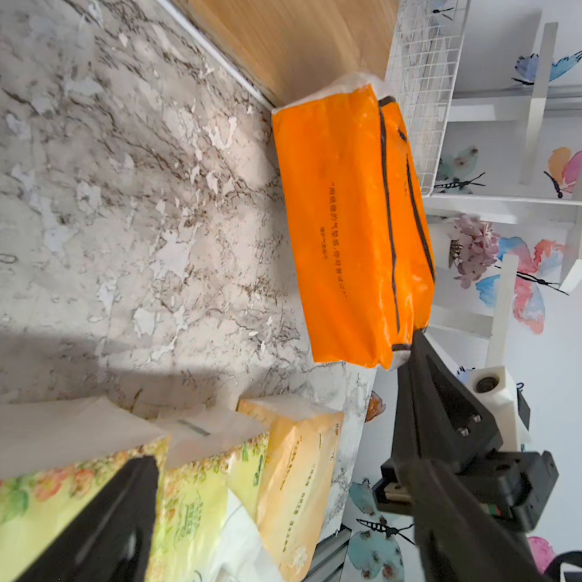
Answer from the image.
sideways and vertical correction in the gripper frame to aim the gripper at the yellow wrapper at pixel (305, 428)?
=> 17 mm to the right / 138 mm down
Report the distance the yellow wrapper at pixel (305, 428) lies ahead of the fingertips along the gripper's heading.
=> 134 mm
